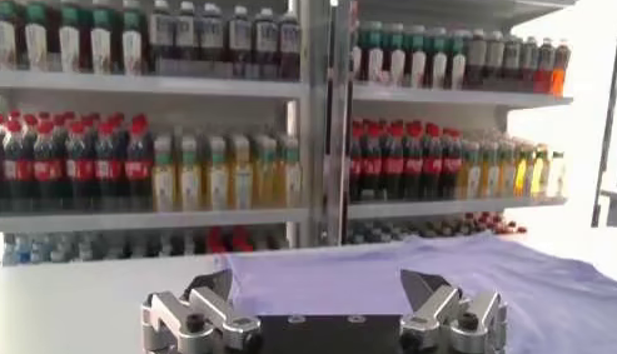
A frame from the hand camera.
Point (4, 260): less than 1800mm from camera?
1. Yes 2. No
1.
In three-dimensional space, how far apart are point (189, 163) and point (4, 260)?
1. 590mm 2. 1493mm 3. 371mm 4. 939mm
1.
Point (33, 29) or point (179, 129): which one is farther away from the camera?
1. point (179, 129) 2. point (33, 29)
1.
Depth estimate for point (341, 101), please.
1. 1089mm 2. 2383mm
1.
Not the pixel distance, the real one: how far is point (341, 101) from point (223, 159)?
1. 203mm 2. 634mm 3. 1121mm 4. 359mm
4.
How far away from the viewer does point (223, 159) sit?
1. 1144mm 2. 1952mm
1.
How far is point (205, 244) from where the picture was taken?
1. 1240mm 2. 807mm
1.
